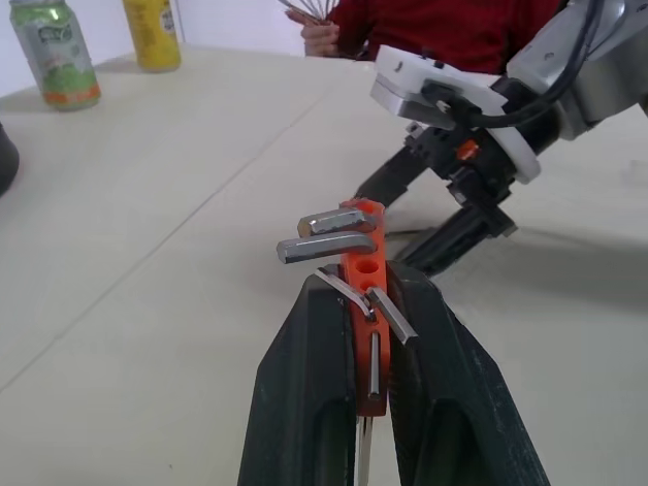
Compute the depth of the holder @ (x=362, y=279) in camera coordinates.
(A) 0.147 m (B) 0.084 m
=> (B)
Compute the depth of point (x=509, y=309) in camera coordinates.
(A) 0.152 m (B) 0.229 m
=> (B)
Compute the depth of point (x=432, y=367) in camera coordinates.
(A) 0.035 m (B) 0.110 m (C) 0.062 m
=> (C)
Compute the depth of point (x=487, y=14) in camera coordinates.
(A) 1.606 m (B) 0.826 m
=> (B)
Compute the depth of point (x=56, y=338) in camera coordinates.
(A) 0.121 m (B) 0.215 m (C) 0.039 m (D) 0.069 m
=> (B)
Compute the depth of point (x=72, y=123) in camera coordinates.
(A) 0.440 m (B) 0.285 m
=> (A)
